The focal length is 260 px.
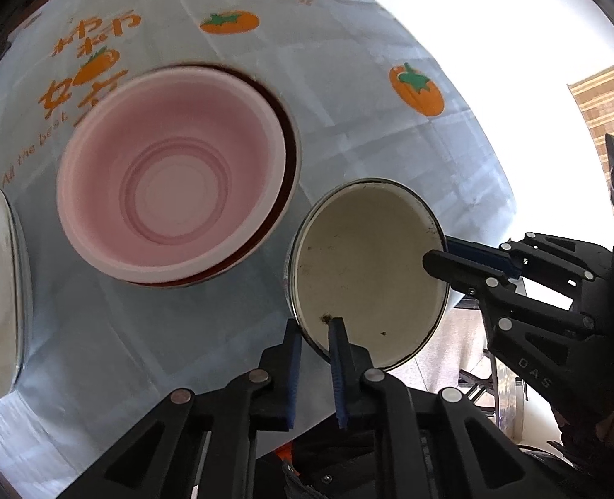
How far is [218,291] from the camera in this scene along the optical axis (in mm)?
158

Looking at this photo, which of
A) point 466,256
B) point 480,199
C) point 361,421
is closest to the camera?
point 361,421

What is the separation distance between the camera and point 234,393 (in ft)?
0.23

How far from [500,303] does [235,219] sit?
0.14 m

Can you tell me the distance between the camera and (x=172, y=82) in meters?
0.10

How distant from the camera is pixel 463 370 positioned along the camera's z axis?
123.5 cm

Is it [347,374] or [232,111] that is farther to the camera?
[232,111]

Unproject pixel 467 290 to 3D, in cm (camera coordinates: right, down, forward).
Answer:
(9.1, 2.3, 12.3)

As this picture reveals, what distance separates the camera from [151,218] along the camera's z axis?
0.14m

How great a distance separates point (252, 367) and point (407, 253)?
130mm

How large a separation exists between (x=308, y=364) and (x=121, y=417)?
0.16 metres

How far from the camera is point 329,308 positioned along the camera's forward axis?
0.16 meters

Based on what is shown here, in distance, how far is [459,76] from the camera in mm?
281

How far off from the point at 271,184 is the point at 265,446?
187 mm

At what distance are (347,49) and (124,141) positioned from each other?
24.2 cm

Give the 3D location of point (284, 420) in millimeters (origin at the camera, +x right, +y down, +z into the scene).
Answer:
(-7, 51, 64)

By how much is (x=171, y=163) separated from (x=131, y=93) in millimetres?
57

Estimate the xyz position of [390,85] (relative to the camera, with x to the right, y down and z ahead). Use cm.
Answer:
(8.9, -17.9, 22.5)

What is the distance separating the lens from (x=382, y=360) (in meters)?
0.14

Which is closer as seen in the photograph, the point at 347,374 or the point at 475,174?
the point at 347,374

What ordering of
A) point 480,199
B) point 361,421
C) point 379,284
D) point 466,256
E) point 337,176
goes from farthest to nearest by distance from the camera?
point 480,199, point 337,176, point 379,284, point 466,256, point 361,421

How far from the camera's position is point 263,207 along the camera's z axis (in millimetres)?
108
